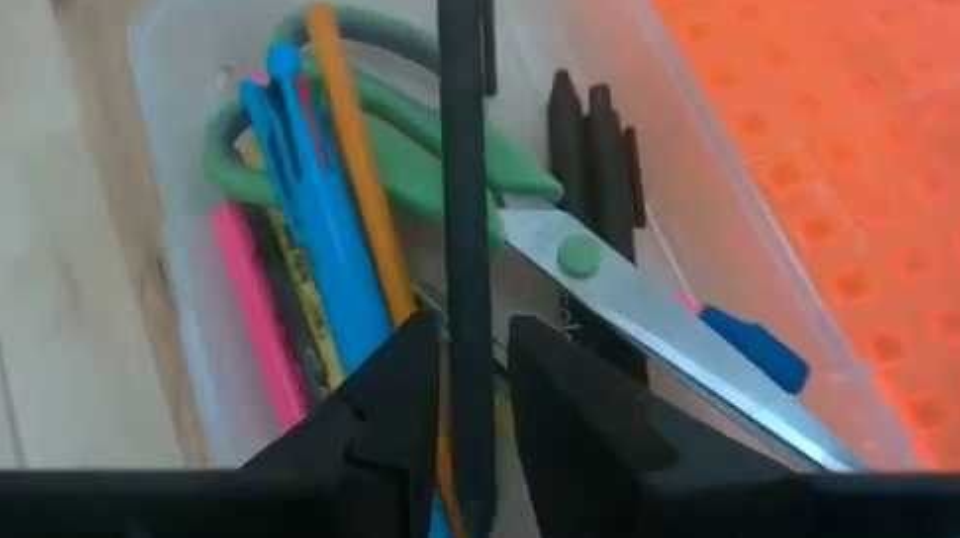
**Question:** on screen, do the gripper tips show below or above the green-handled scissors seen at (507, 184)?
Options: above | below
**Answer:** below

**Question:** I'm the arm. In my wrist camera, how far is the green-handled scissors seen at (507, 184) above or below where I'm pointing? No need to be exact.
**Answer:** Up by 1 centimeter

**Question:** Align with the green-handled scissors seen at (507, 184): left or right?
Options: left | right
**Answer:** right

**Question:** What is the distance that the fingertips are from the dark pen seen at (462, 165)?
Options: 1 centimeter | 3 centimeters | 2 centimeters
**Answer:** 3 centimeters

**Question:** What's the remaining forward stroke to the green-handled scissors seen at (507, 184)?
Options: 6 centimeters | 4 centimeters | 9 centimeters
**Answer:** 6 centimeters

